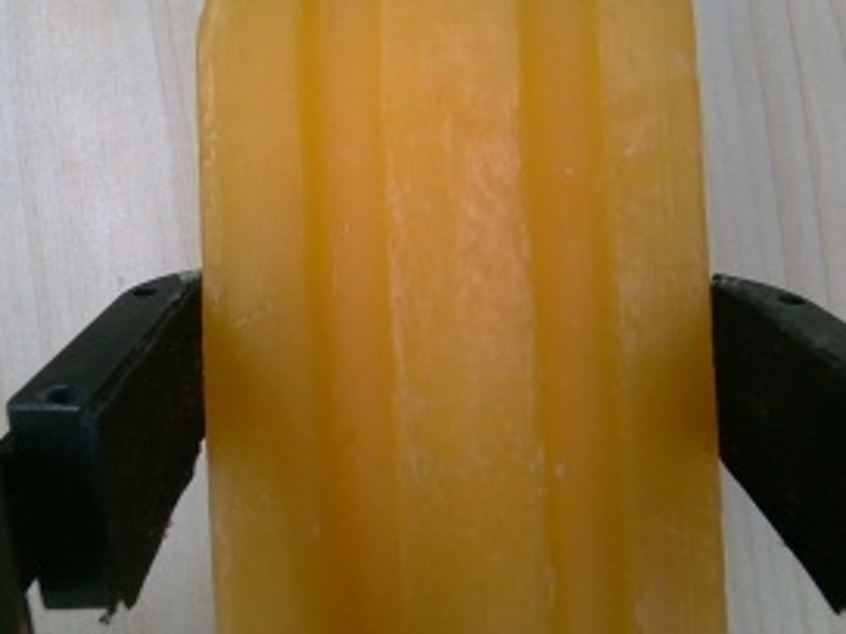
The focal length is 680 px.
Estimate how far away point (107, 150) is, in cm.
17.5
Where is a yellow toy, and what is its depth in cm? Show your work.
Pixel: (455, 293)
Edges: (203, 302), (707, 286)
Size in the image = sqrt((707 - 203)^2 + (302 - 286)^2) = 504 px
Actual size ≈ 6.2 cm
Depth = focal length * actual size / size in the image = 680 * 6.2 / 504 = 8.4 cm
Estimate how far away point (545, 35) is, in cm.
8.3
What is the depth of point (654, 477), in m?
0.080
